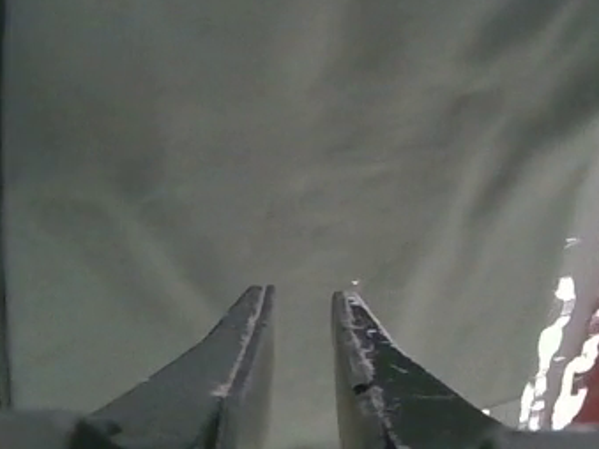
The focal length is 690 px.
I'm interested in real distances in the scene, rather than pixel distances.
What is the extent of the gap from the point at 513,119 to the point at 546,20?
0.131ft

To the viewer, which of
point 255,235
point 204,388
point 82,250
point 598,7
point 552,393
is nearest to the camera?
point 204,388

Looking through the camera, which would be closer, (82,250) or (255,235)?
(82,250)

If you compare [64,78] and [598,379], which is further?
[598,379]

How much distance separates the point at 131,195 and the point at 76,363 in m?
0.05

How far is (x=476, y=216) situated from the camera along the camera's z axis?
277mm

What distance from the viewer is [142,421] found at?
79mm

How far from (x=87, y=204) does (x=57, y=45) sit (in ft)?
0.15

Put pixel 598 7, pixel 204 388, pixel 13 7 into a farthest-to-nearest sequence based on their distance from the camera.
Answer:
pixel 598 7
pixel 13 7
pixel 204 388

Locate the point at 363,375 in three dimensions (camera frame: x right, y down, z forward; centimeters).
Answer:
(0.9, 2.1, 9.8)

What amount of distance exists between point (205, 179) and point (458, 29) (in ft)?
0.36

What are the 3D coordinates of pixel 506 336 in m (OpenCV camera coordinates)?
(0.098, 0.053, 0.324)

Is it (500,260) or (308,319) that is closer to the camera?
(308,319)

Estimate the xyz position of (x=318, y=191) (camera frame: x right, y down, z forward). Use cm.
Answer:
(0.7, -1.1, 23.4)

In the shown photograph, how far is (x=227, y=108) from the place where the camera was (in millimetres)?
213

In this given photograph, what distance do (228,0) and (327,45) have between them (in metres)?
0.04

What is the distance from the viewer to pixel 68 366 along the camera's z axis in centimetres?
21.0

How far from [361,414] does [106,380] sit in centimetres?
14.7

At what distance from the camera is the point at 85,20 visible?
19.3 centimetres

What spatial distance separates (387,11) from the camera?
0.774 feet

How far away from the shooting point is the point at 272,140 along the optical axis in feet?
0.72

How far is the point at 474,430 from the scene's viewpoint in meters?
0.08

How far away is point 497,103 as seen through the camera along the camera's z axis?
0.26m
